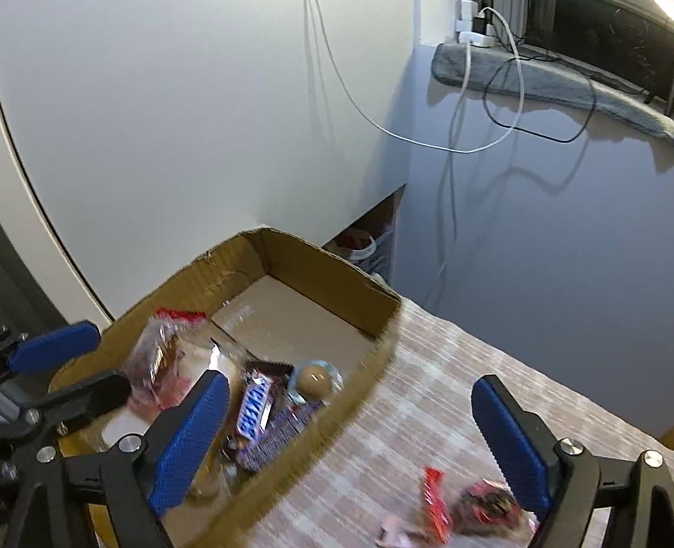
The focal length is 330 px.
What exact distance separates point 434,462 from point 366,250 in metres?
0.561

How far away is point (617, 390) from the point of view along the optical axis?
1.836ft

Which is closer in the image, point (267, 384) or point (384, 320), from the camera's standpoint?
point (267, 384)

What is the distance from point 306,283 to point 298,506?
7.56 inches

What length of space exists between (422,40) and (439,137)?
20.4cm

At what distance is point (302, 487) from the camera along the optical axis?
0.632 ft

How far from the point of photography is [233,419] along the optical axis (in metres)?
0.213

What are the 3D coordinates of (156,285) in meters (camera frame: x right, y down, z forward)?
(-0.207, 0.011, 0.341)

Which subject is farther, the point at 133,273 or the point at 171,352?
the point at 133,273

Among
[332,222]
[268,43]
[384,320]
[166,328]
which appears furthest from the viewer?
[332,222]

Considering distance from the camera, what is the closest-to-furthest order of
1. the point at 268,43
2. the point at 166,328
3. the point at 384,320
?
the point at 166,328 < the point at 384,320 < the point at 268,43

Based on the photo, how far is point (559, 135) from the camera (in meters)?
0.432

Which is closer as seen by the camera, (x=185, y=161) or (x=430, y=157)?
(x=185, y=161)

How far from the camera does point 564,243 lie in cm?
52.9

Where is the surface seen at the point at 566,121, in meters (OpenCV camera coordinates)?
(0.376, -0.258, 0.410)

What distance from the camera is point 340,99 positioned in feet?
1.457

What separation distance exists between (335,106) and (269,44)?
155 millimetres

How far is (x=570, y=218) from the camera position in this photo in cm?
49.7

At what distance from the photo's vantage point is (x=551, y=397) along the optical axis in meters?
0.222

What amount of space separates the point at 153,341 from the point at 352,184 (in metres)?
0.455

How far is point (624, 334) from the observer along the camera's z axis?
0.501 m

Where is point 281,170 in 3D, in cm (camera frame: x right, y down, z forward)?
(-7.4, -13.8, 42.6)

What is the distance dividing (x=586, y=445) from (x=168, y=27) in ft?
1.685
